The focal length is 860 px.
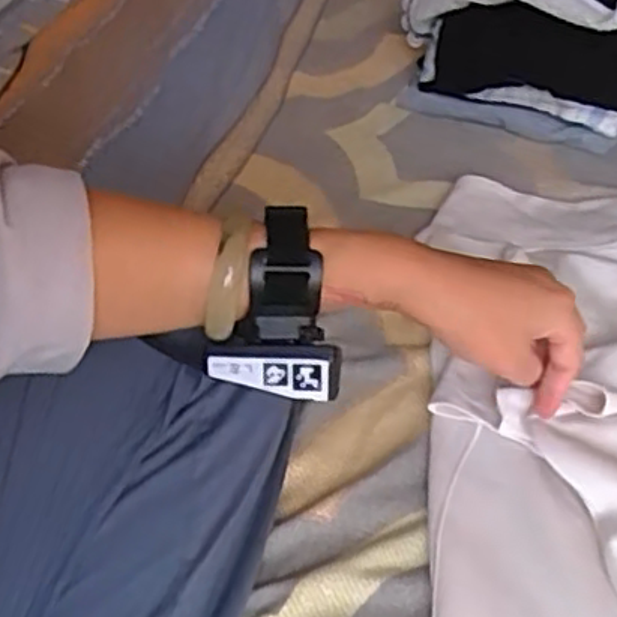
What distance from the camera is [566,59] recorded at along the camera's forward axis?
29.22 inches

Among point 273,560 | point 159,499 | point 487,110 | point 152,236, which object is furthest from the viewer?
point 487,110

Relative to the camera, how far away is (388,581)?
0.50m

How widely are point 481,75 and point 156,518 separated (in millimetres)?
542

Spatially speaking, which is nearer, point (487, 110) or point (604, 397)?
point (604, 397)

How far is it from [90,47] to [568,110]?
559mm

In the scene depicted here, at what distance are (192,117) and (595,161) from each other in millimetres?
462

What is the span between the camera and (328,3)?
111.4 centimetres

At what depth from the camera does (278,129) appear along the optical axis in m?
0.85

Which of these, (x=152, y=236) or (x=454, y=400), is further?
(x=454, y=400)

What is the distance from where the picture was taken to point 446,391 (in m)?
0.57

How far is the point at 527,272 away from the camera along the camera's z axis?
0.47 meters

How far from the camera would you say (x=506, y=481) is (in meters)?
0.53

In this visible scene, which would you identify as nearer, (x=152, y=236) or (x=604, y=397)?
(x=152, y=236)

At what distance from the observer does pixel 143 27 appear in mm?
1071

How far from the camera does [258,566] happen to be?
20.50 inches

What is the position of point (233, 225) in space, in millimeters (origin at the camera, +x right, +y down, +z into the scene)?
(-35, -41, 425)

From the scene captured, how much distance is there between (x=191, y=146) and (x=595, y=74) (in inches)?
18.54

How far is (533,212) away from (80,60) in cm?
56.3

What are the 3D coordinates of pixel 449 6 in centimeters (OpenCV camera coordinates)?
(13.8, -29.5, 81.7)

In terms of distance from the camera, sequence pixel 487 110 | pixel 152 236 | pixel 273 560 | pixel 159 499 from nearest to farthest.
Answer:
pixel 152 236
pixel 159 499
pixel 273 560
pixel 487 110

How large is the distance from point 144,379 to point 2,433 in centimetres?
8.8

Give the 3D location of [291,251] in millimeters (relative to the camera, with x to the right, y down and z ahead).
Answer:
(-7, -29, 428)
